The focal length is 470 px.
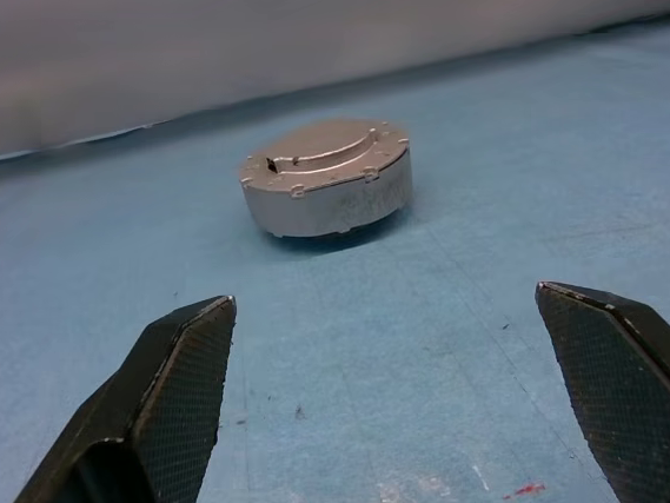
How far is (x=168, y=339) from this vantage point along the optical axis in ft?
0.26

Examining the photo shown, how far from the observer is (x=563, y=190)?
26.2 cm

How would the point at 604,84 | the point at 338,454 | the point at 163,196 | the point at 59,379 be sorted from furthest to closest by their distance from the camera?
the point at 604,84, the point at 163,196, the point at 59,379, the point at 338,454

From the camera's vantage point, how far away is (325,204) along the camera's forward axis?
23.3cm

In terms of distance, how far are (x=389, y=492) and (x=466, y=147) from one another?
0.873 ft

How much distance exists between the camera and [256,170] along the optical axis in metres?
0.25

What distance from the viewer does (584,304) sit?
0.278 feet

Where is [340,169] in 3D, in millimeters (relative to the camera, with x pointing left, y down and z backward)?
(-3, -42, -235)

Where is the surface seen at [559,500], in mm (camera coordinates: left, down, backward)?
(-58, 65, -119)

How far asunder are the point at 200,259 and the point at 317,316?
3.43 inches

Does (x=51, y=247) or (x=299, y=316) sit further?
(x=51, y=247)

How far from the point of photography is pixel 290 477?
13.7cm

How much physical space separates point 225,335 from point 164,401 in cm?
3.0

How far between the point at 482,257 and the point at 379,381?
0.286 ft

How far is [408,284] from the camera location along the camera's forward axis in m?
0.21

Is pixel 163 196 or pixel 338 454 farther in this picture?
pixel 163 196

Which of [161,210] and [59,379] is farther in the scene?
[161,210]

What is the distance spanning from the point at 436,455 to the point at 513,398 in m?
0.03

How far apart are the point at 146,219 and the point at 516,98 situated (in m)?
0.34

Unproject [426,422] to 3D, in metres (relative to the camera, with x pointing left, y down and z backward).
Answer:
(-0.029, 0.054, -0.146)

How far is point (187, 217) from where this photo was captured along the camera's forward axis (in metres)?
0.30

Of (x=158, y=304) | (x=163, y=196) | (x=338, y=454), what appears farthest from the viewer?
(x=163, y=196)

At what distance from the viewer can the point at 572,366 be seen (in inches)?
3.58
